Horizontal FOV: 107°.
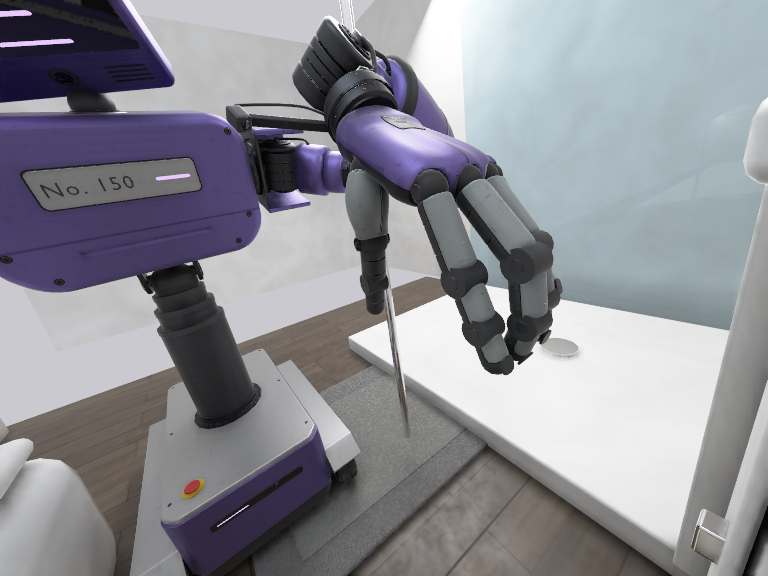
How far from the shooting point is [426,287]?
9.049 ft

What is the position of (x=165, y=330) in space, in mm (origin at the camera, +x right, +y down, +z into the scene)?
(-602, 117, 785)

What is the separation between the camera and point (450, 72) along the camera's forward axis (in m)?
2.273

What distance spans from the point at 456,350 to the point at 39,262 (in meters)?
1.421

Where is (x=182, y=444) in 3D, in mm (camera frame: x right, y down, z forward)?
(-581, 451, 821)

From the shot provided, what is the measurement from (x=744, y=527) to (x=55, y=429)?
2352 millimetres

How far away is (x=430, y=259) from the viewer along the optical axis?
121.27 inches

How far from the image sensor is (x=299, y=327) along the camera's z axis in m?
2.253

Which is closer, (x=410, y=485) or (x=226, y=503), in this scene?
(x=226, y=503)

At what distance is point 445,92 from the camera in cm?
236.0

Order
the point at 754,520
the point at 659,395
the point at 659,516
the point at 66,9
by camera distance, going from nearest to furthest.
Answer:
the point at 754,520
the point at 66,9
the point at 659,516
the point at 659,395

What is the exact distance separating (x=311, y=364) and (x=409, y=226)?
6.661ft

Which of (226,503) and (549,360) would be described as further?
(549,360)

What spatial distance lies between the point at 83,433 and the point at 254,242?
2249 mm

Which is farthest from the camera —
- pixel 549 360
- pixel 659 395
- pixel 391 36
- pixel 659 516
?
pixel 391 36

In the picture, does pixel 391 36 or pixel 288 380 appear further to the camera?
pixel 391 36

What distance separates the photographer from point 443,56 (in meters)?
2.283

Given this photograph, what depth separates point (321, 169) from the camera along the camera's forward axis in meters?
0.767

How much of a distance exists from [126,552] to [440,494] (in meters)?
0.935

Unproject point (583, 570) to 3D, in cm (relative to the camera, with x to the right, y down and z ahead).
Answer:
(45.9, 65.0, 65.6)

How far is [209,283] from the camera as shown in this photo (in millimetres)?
3076

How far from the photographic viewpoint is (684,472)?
0.742 metres

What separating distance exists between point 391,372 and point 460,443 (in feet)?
1.639
